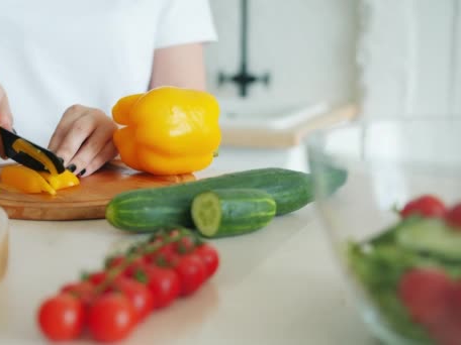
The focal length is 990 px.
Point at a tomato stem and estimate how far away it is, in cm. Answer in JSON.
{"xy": [144, 252], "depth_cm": 65.4}
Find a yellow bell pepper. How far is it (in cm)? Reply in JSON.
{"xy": [168, 130], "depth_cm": 90.5}
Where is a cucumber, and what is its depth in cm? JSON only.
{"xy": [182, 196], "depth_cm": 78.7}
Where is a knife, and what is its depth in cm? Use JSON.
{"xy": [21, 156], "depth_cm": 89.7}
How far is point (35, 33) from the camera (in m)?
1.137
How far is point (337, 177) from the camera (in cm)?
61.1
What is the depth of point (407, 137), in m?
0.661
